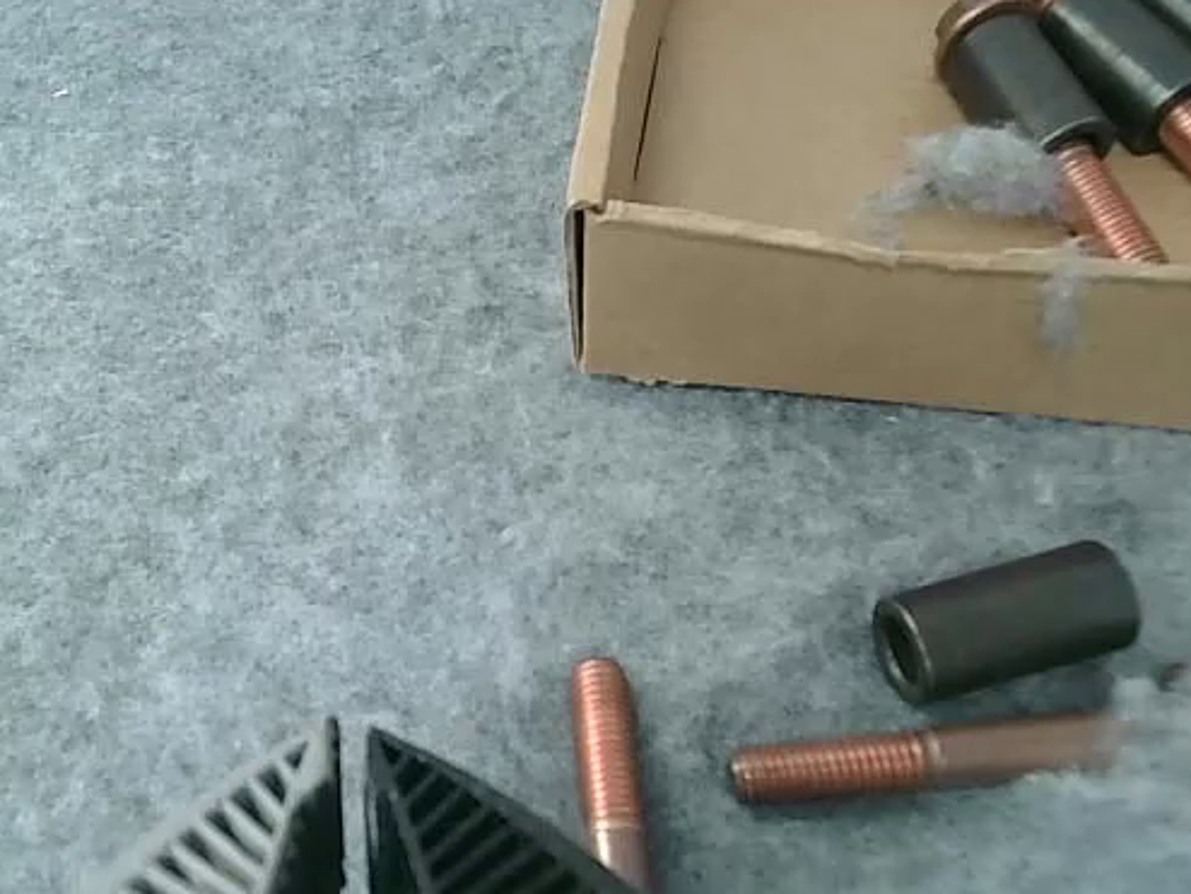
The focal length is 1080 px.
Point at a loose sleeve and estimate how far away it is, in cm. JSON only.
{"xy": [1008, 618], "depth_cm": 15.7}
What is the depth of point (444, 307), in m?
0.218
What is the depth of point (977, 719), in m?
0.161
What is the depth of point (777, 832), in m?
0.160
